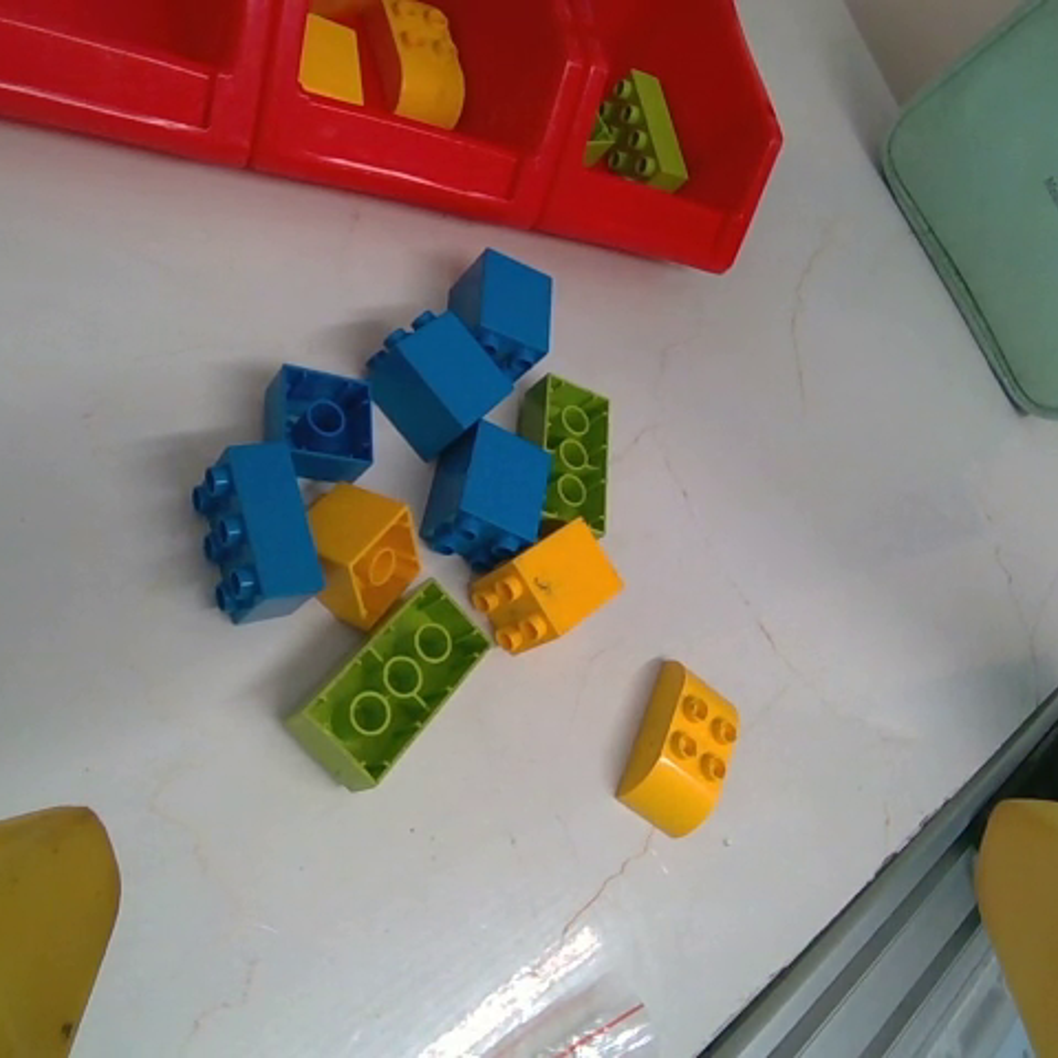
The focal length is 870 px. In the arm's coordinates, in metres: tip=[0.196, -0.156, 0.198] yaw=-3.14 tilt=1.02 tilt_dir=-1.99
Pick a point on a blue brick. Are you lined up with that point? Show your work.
Blue brick: pixel (247, 497)
Spot straight below the gripper: (169, 902)
Error right in the image ~ -0.003 m
Error up in the image ~ 0.108 m
Image right, in the arm's axes = (cos(yaw), sin(yaw)) = (cos(-3.14), sin(-3.14)) = (-1.000, -0.002)
Image up, in the arm's axes = (-sin(yaw), cos(yaw)) = (0.002, -1.000)
Move = error right * image right + error up * image up = -0.003 * (-1.000, -0.002) + 0.108 * (0.002, -1.000) = (0.003, -0.108) m
New position = tip + move = (0.196, -0.156) + (0.003, -0.108) = (0.199, -0.264) m
Distance to move = sqrt(0.003**2 + (-0.108)**2) = 0.108 m
Lined up (within 0.02 m)? 0.108 >= 0.02, so no
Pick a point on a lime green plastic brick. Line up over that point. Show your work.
Lime green plastic brick: pixel (393, 684)
Spot straight below the gripper: (169, 902)
Error right in the image ~ 0.057 m
Error up in the image ~ 0.066 m
Image right, in the arm's axes = (cos(yaw), sin(yaw)) = (cos(-3.14), sin(-3.14)) = (-1.000, -0.002)
Image up, in the arm's axes = (-sin(yaw), cos(yaw)) = (0.002, -1.000)
Move = error right * image right + error up * image up = 0.057 * (-1.000, -0.002) + 0.066 * (0.002, -1.000) = (-0.057, -0.066) m
New position = tip + move = (0.196, -0.156) + (-0.057, -0.066) = (0.139, -0.222) m
Distance to move = sqrt((-0.057)**2 + (-0.066)**2) = 0.087 m
Already lined up (within 0.02 m)? 0.087 >= 0.02, so no
